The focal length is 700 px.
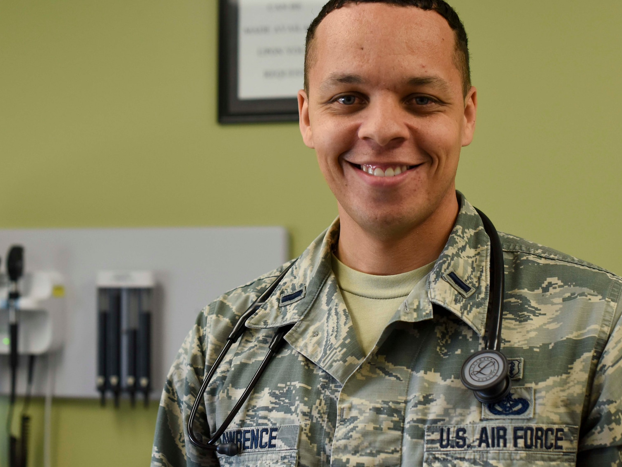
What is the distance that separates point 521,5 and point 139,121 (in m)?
0.86

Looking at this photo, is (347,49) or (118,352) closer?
(347,49)

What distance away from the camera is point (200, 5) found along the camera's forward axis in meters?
1.56

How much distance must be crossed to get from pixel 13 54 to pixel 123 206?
45cm

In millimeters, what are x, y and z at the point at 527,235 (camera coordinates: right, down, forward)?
(450, 5, 1473)

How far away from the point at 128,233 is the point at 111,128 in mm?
246

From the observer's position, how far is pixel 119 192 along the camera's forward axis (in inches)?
62.0

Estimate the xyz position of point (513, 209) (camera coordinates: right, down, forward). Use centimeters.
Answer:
(42, -5, 148)

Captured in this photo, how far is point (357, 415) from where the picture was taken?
0.85 m

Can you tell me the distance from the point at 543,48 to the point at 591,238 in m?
0.41

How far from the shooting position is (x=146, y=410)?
1.53m

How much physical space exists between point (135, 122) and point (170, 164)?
0.42 feet

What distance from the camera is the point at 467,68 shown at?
36.5 inches

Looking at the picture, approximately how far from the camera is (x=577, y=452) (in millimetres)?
801

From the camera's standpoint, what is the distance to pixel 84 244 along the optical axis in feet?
5.09

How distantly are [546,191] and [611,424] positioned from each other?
0.78 m

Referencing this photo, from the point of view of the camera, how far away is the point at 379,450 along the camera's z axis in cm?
83

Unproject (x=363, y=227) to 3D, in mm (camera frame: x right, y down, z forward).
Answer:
(67, -8, 889)

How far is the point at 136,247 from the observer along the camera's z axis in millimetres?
1540

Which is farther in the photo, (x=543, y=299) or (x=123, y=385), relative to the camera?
(x=123, y=385)
